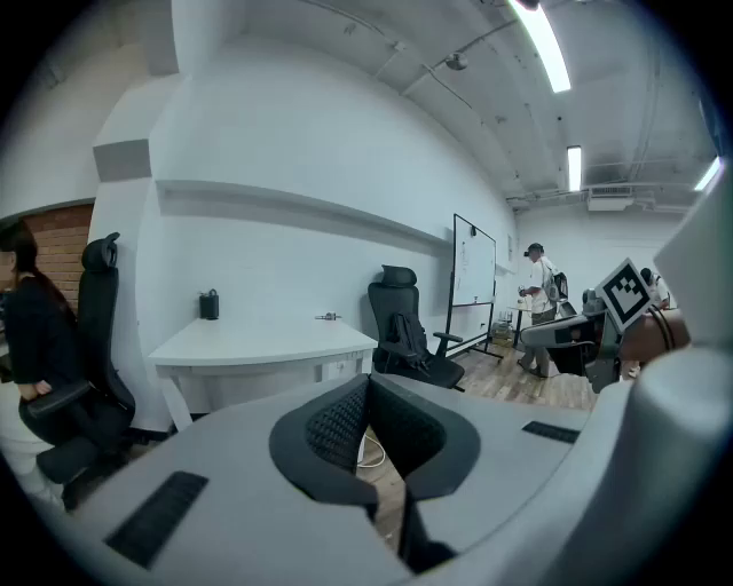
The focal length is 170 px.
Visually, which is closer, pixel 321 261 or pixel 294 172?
pixel 294 172

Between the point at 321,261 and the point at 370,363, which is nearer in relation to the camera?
the point at 370,363

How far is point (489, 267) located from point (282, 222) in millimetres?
2692

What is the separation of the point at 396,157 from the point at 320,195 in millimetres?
937

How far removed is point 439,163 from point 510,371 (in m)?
3.042

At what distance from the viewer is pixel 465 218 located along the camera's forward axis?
2.094 metres

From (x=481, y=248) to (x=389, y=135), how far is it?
70.62 inches

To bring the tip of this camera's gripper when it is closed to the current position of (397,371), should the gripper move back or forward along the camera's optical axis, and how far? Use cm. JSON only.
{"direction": "forward", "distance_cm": 105.6}

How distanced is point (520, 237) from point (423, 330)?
470.2 centimetres

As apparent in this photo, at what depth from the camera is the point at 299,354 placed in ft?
2.004

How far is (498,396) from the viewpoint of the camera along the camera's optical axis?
1482 mm

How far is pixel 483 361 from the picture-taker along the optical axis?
2359mm

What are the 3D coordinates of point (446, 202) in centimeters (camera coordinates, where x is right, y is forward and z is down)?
(94.5, 183.5, -108.2)

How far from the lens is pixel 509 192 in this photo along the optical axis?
3101mm

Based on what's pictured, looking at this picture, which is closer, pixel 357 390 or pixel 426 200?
pixel 357 390

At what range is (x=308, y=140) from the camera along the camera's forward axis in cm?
96.8

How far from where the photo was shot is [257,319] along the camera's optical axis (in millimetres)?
1012

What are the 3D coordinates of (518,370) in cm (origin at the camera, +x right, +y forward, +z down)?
(227.8, 198.7, 118.6)

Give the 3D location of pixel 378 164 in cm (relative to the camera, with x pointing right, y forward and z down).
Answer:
(9.7, 130.0, -111.1)

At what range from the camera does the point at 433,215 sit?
5.598 ft

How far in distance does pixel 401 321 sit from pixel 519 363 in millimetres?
2500

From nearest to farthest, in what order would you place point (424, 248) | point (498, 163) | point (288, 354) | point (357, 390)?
point (357, 390) < point (288, 354) < point (424, 248) < point (498, 163)

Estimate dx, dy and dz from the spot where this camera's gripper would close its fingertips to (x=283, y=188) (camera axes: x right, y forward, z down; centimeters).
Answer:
(-54.1, 83.3, -71.6)

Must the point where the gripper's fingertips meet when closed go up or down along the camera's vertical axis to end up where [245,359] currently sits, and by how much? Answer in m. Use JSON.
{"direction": "down", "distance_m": 0.185}

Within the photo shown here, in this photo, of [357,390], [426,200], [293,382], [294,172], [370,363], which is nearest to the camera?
[357,390]

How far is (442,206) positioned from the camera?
1.801 meters

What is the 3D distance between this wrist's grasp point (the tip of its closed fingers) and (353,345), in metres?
0.644
